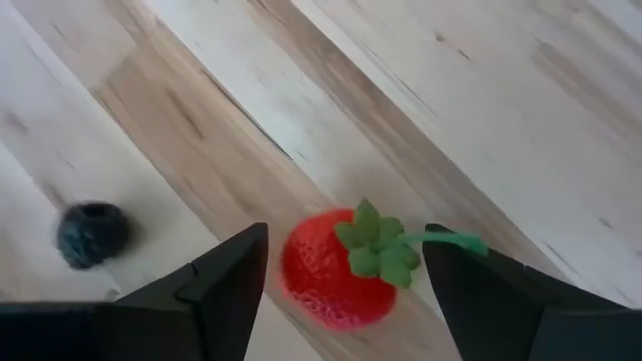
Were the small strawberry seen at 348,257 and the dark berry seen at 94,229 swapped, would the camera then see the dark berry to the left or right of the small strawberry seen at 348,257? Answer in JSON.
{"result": "right"}
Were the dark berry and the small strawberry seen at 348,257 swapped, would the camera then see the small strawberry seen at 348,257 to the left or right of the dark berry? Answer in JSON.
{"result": "left"}
